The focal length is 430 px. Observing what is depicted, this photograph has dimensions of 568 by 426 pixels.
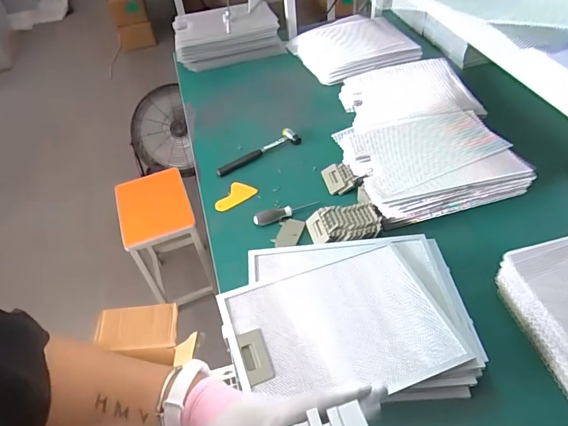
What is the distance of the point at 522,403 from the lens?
0.66 metres

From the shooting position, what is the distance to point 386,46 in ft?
4.24

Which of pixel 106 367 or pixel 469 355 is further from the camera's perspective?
pixel 469 355

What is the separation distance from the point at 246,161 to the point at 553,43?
77.4cm

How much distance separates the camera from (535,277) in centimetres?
68.9

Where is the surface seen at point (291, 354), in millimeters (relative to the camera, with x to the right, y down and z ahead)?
(13, 226, 684)

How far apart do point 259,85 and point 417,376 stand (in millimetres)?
1094

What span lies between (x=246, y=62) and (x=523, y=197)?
98.0 centimetres

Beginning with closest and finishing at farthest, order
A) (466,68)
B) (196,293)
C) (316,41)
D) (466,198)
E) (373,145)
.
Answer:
(466,198)
(373,145)
(466,68)
(316,41)
(196,293)

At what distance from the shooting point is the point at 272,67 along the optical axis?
1450 mm

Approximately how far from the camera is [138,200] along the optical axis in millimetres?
1583

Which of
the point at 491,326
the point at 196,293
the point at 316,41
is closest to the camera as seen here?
the point at 491,326

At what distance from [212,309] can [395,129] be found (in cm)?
99.0

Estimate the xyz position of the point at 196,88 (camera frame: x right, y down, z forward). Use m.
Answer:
(-0.299, -0.428, 1.466)

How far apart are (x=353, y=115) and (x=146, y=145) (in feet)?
4.03

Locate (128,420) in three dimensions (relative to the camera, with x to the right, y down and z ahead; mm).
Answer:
(-144, 193, 397)

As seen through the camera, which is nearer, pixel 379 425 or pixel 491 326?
pixel 379 425

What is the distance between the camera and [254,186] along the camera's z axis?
1.08 meters

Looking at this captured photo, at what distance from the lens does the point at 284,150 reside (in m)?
1.13

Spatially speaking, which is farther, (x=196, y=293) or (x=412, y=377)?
(x=196, y=293)

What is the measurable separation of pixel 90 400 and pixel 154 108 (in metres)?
1.81

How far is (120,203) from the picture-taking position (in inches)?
62.15

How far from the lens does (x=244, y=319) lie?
729 mm
